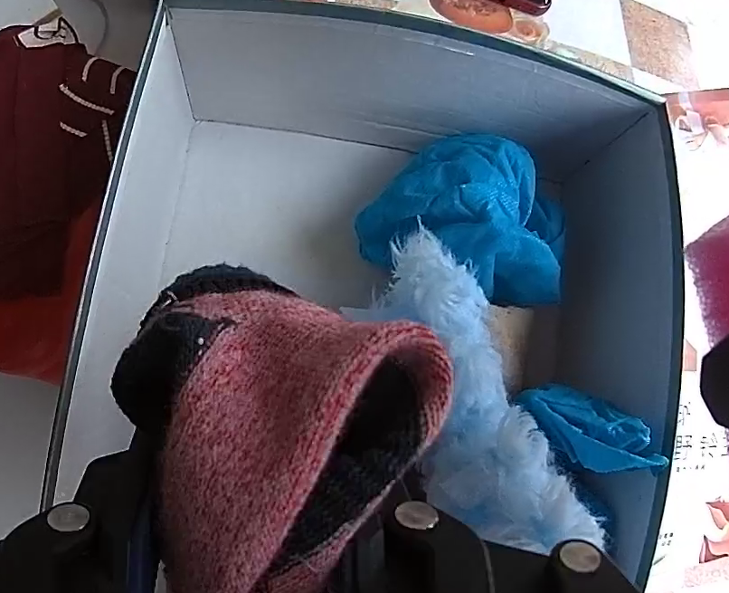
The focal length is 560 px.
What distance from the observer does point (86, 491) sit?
8.0cm

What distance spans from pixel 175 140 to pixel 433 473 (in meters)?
0.171

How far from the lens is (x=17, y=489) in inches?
28.20

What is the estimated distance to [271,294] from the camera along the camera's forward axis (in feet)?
0.330

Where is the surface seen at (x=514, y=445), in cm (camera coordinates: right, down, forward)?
(4.3, 4.1, 15.0)

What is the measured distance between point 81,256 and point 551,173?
413 millimetres

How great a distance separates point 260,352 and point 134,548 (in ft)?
0.118

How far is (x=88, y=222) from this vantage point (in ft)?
1.555

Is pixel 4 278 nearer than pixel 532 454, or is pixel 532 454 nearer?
pixel 532 454

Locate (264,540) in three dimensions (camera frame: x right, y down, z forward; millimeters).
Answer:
(-12, 33, 70)

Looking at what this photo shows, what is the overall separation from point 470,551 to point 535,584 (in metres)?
0.013

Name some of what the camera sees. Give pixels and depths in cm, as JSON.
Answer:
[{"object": "pink-and-navy knit hat", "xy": [298, 452], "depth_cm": 7.3}, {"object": "blue cloth", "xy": [470, 216], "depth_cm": 20.2}, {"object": "open white box", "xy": [253, 90], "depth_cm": 22.9}]

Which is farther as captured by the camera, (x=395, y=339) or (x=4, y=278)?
(x=4, y=278)

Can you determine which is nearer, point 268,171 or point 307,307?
point 307,307

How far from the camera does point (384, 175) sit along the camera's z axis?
0.882 feet

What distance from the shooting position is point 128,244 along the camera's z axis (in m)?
0.183

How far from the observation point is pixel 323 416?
0.075 metres

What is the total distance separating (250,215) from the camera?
0.255 metres
